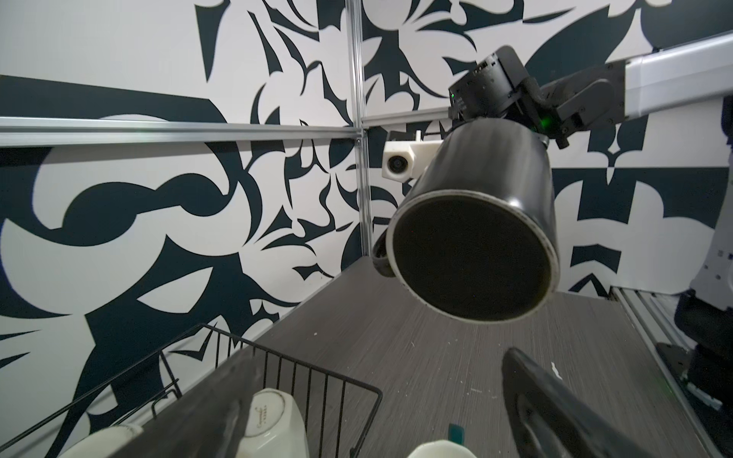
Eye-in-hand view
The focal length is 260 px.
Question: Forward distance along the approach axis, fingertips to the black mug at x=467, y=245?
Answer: around 0.036 m

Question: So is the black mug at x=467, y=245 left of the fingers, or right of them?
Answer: right

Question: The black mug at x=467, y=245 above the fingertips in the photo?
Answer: yes

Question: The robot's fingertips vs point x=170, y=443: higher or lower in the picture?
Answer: higher

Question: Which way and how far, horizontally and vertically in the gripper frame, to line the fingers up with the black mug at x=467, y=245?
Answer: right 0.042 m, then up 0.027 m

